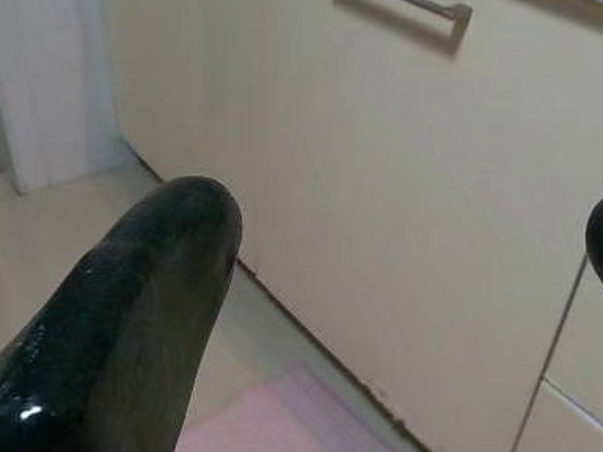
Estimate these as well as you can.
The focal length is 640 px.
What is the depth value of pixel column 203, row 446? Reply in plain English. Depth: 91.1 cm.
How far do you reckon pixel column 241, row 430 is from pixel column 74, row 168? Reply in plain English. roughly 69.7 cm
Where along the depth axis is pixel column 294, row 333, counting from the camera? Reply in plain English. I'd say 105.8 cm.
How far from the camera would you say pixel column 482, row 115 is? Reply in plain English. That's 54.8 cm.
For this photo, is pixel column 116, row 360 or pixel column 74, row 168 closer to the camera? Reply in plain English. Going with pixel column 116, row 360.
